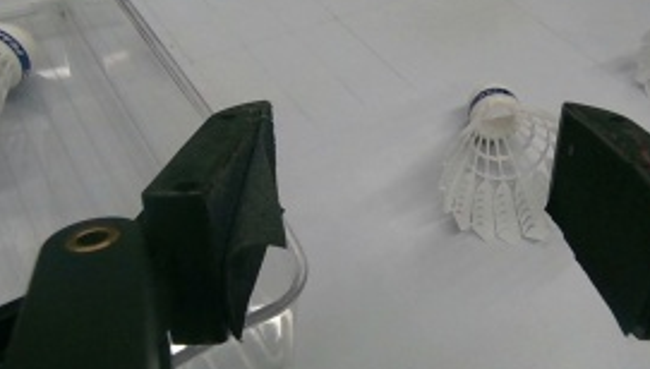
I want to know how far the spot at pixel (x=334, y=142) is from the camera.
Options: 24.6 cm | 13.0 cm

24.6 cm

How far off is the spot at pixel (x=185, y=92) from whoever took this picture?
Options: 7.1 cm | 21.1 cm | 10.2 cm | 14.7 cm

14.7 cm

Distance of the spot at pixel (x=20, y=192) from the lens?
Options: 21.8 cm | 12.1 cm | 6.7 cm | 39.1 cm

21.8 cm

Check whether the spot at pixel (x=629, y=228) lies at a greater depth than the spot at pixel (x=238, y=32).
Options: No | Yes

No

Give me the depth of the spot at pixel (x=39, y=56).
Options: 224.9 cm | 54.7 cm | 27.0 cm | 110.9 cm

27.0 cm

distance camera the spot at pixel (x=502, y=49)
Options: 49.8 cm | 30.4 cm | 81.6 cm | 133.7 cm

30.4 cm

